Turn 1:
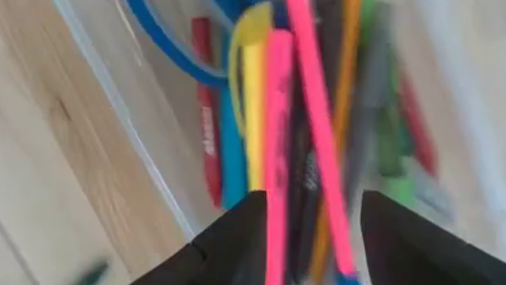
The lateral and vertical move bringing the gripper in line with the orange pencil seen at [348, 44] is 0.7 inches to the right and 1.3 inches up.
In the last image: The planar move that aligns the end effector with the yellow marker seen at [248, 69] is 0.8 inches to the left and 1.0 inches up.
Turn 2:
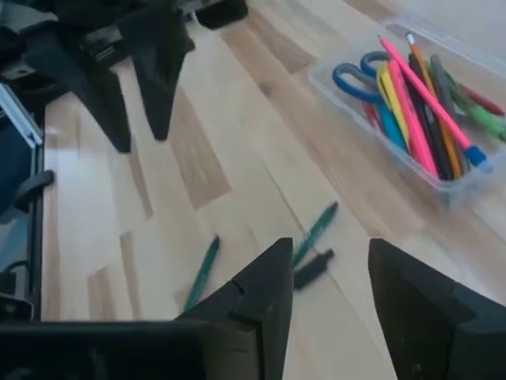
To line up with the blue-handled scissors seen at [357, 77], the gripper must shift right.
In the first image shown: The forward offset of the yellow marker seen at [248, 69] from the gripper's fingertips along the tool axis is 2.2 inches.
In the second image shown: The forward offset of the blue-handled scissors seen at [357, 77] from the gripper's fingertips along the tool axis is 11.3 inches.
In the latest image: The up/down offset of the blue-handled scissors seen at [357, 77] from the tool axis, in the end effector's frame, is 1.7 inches up.
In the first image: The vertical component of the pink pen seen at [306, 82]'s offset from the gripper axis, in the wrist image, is 0.8 inches up.
